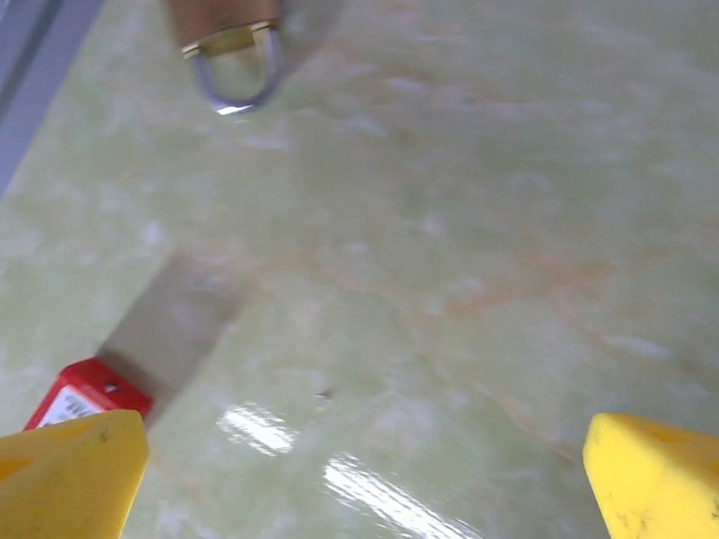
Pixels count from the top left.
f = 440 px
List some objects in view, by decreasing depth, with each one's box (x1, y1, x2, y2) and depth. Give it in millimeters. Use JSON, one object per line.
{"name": "red box", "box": [24, 357, 153, 430], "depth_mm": 194}
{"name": "brass padlock", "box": [167, 0, 282, 115], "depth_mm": 189}

